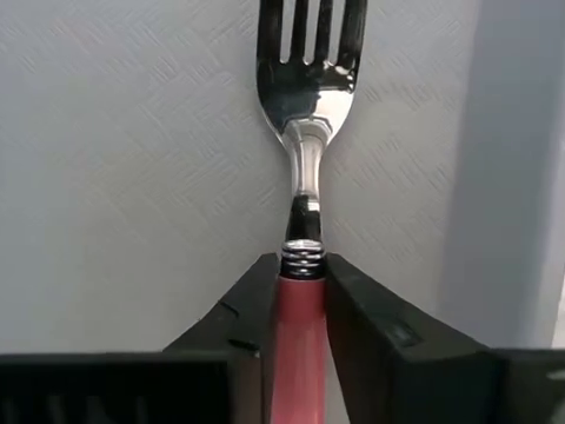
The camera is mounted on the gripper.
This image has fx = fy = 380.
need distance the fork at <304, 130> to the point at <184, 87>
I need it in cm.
approx 3.6 centimetres

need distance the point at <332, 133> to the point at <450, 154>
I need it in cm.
approx 3.6 centimetres

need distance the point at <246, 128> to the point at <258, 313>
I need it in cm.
approx 5.7 centimetres

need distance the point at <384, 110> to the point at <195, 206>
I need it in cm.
approx 6.0 centimetres

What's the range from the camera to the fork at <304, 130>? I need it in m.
The depth is 0.101 metres.

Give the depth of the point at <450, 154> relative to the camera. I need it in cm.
Roughly 11.0 centimetres from the viewpoint.

